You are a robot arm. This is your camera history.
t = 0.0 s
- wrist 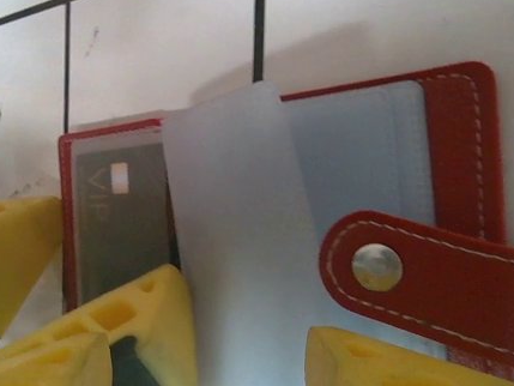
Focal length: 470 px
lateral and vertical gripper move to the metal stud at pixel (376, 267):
3.9cm to the right, 0.7cm up
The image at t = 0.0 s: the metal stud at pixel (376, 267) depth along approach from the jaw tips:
1.9cm
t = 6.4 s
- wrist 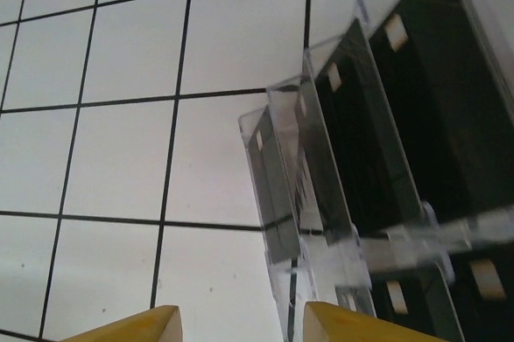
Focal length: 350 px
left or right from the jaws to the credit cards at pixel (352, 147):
right
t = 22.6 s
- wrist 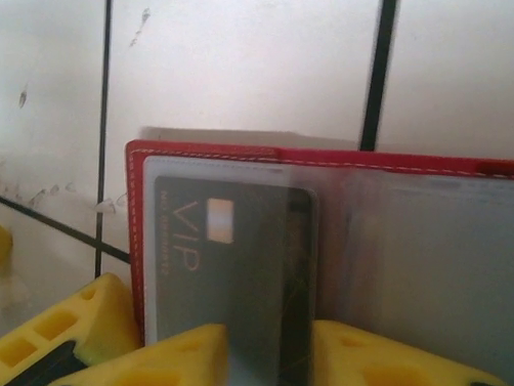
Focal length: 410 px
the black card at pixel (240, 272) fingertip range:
2.0cm
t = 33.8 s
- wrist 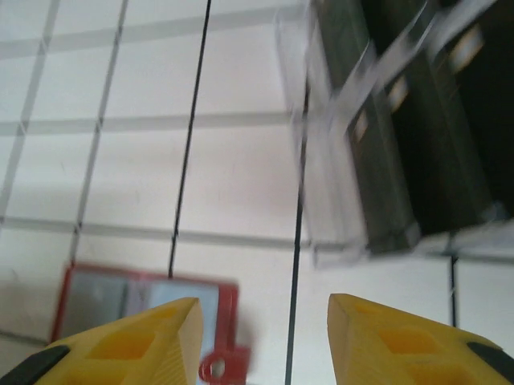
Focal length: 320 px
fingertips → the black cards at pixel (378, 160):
13.0cm
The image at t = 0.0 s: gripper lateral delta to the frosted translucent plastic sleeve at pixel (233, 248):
0.8cm to the right
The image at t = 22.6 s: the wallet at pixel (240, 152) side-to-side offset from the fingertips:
0.7cm to the left
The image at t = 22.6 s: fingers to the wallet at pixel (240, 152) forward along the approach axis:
3.3cm
